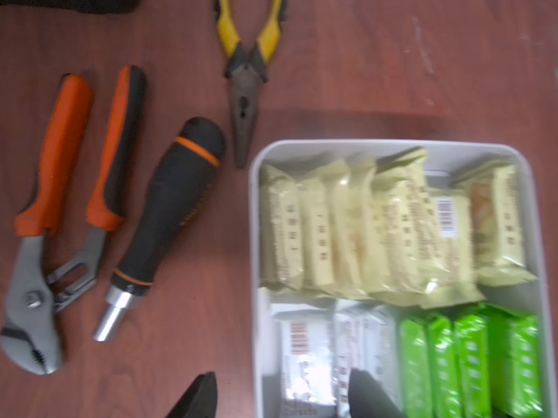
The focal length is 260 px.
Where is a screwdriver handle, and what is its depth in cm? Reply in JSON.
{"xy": [165, 217], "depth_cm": 17.2}
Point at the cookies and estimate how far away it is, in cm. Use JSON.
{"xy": [383, 225], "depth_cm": 17.7}
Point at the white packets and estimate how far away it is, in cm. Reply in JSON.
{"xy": [304, 356], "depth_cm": 18.5}
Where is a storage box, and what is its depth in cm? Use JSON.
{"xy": [254, 233], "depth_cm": 16.3}
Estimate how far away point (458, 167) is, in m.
0.204
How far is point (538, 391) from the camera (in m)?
0.167
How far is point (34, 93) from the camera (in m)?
0.196
